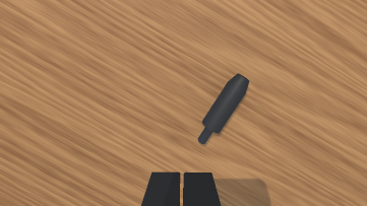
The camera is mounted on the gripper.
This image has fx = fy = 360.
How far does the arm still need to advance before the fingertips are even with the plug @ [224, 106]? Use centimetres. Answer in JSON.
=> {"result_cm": 9.4}
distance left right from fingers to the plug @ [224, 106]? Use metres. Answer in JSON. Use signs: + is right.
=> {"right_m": 0.023}
